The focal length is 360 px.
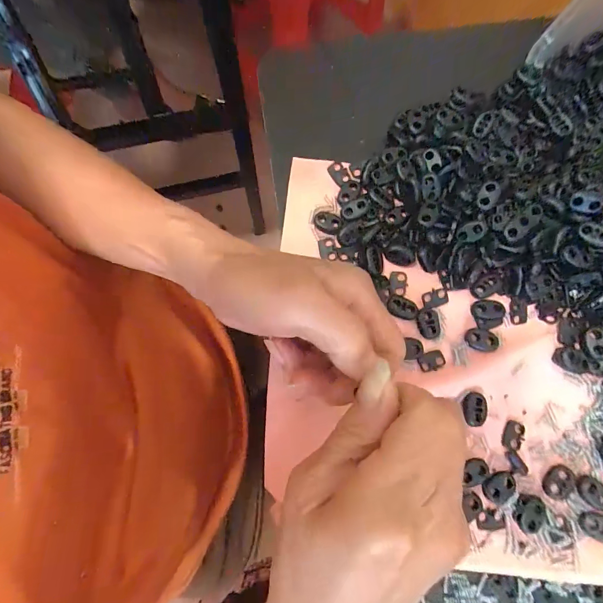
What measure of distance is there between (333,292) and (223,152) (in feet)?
0.522

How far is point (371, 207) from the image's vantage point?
0.865 ft

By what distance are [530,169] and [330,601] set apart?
29.0 centimetres

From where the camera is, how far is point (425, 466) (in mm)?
124

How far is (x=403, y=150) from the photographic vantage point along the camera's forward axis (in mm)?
268

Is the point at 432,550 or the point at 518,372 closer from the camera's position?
the point at 432,550

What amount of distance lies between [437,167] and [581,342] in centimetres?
15.3

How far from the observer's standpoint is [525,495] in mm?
229

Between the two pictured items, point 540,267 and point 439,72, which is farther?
point 439,72

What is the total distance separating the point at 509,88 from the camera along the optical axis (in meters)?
0.285

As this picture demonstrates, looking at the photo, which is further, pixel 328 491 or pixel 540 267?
pixel 540 267

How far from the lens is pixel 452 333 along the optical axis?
0.250m

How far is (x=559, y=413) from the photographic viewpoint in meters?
0.239

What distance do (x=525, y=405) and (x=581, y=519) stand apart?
0.071 m

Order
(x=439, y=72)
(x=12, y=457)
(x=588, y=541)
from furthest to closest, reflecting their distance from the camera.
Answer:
(x=439, y=72)
(x=588, y=541)
(x=12, y=457)

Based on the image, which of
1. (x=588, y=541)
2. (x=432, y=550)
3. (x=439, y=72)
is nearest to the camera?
(x=432, y=550)

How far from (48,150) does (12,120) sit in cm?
3.2

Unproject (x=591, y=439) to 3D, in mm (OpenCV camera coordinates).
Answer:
(187, 89, 232)

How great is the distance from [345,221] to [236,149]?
0.093m

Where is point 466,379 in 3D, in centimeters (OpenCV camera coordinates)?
(11.0, 5.2, 24.1)

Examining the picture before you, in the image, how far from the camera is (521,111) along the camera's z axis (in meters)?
0.283

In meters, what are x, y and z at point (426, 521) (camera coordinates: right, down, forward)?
(0.042, 0.075, 0.122)

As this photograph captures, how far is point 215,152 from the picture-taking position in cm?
26.2
